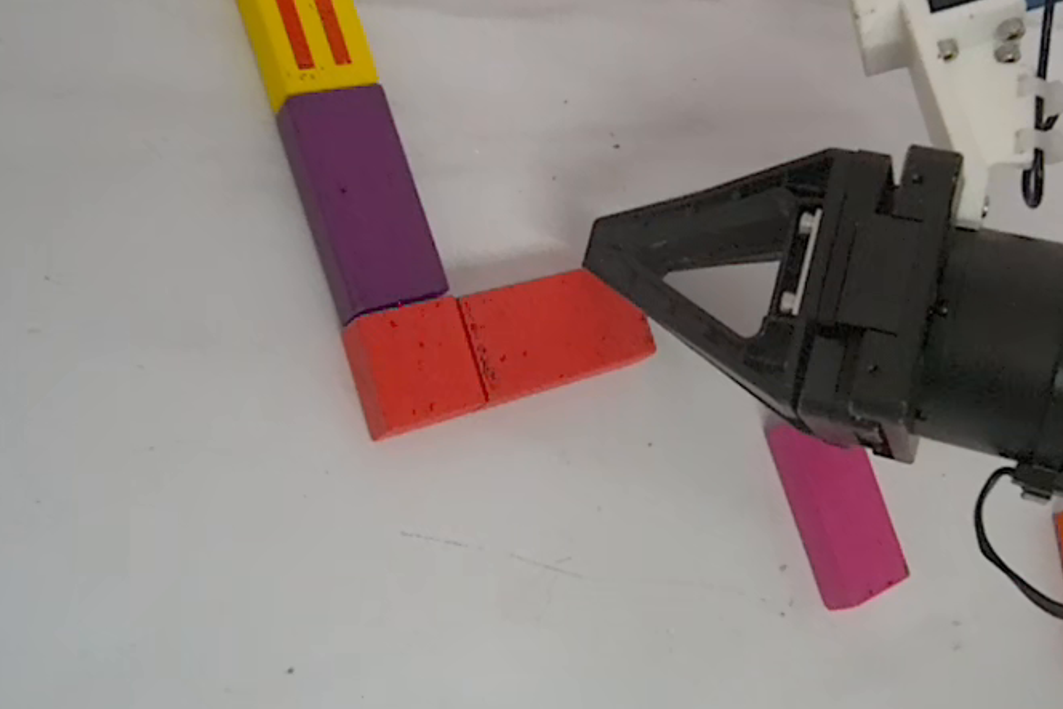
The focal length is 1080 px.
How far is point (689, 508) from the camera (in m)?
0.340
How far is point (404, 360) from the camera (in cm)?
28.7
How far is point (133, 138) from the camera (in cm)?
28.1
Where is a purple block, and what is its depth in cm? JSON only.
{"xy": [338, 128], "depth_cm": 29.6}
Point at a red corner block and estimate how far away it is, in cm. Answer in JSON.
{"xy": [412, 348], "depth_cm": 28.9}
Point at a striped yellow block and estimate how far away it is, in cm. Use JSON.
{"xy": [306, 34], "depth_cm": 29.8}
